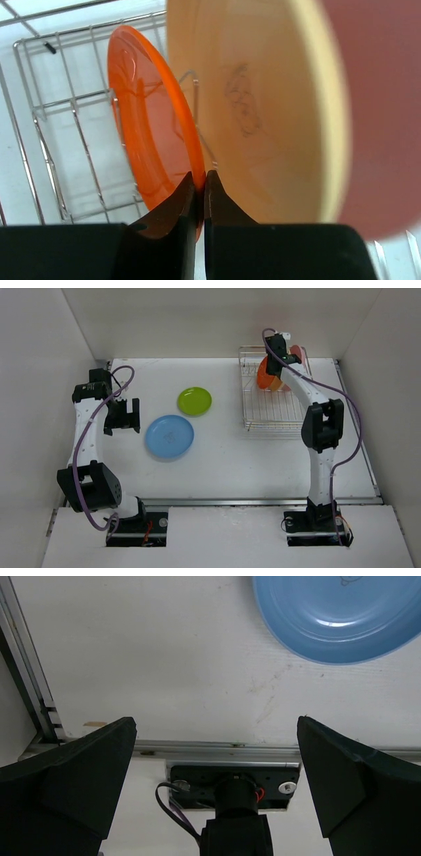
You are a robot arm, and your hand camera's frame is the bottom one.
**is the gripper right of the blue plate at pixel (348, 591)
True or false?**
false

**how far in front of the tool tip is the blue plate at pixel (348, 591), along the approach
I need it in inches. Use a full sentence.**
Measured along the approach axis, the fingertips are short of the blue plate at pixel (348, 591) by 6.5 inches.

